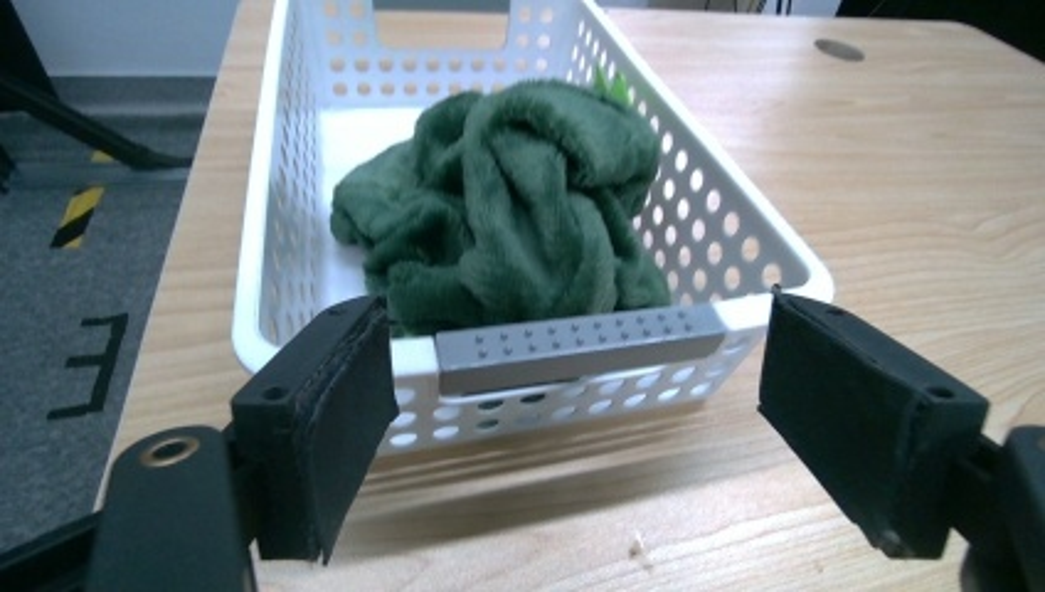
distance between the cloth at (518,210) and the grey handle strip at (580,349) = 6.0 cm
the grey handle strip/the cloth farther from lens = The cloth
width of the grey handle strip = 1.7 cm
